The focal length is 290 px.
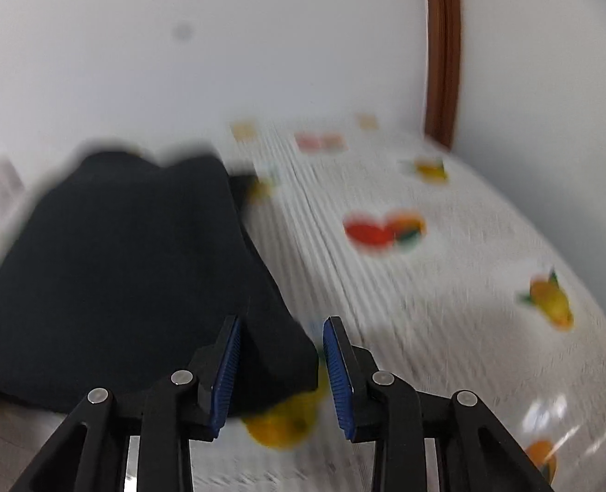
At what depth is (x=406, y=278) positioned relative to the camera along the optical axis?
214 millimetres

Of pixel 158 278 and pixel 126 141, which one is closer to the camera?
pixel 158 278

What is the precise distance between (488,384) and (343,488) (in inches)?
4.03

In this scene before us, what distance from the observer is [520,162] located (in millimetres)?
402

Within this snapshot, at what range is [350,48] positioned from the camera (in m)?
0.475

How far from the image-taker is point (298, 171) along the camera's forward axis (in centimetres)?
36.3

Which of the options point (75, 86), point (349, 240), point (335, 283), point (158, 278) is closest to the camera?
point (158, 278)

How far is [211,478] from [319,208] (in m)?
0.253

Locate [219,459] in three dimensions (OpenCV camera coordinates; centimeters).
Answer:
(-4.1, 11.1, 11.3)

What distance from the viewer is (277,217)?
0.283m

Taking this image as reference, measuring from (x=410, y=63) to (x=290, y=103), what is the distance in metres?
0.297

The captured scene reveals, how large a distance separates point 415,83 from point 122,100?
0.623m

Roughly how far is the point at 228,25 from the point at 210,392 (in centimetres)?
56.7

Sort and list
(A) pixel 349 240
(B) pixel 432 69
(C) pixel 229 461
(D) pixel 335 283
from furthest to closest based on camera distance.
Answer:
(B) pixel 432 69, (A) pixel 349 240, (D) pixel 335 283, (C) pixel 229 461

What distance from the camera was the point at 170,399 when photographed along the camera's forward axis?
0.061 metres

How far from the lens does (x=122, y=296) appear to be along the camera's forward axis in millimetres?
145

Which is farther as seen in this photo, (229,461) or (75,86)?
(75,86)

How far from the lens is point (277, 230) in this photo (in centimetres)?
26.6

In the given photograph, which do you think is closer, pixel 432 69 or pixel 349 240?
pixel 349 240

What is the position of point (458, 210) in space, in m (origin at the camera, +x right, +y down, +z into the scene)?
(0.175, -0.040, 0.285)

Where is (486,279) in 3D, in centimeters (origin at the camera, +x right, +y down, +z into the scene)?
(15.3, 2.7, 20.0)

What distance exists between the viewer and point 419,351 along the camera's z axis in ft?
0.532

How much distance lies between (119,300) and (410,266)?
0.703ft
